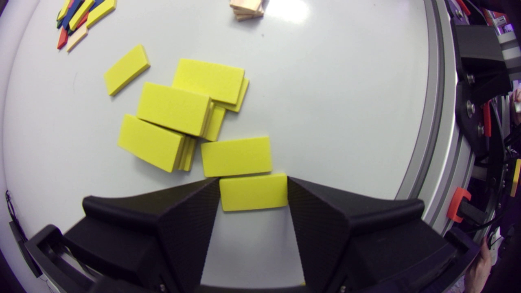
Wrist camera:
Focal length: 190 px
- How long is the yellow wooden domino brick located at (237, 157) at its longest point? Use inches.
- 1.6 inches
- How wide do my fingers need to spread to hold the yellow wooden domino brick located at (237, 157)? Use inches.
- 0.8 inches
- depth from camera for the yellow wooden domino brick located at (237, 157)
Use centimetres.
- 10.9 centimetres
